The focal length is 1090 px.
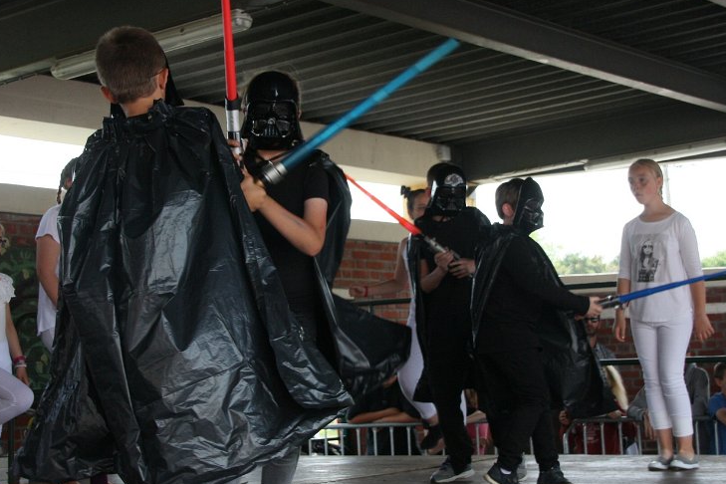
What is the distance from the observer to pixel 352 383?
3.51 m

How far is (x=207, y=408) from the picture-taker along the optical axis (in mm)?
2745

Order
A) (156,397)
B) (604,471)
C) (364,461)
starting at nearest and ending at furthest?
(156,397)
(604,471)
(364,461)

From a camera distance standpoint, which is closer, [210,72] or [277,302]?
[277,302]

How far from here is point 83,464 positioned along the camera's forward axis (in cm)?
287

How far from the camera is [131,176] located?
9.48 ft

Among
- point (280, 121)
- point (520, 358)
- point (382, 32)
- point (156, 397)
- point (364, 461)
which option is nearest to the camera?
point (156, 397)

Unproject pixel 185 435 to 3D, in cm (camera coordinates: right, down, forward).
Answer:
(-44, 48, 272)

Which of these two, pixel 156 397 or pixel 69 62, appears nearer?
pixel 156 397

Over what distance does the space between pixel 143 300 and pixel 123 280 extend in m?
0.08

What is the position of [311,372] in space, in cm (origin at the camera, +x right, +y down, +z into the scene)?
(-14, 35, 295)

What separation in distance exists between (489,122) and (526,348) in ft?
25.3

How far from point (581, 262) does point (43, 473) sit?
20.7 meters

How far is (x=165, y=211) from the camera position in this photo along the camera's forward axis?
2838 millimetres

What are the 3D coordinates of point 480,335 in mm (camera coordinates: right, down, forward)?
(579, 459, 5424)

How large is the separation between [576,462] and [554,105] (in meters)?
5.71

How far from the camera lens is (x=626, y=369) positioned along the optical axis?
14.7 meters

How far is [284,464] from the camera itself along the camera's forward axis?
3.68 metres

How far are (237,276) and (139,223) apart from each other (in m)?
0.29

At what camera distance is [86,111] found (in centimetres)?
1030

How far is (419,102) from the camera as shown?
38.5ft

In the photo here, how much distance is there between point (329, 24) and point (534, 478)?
172 inches

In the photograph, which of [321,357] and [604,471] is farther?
[604,471]
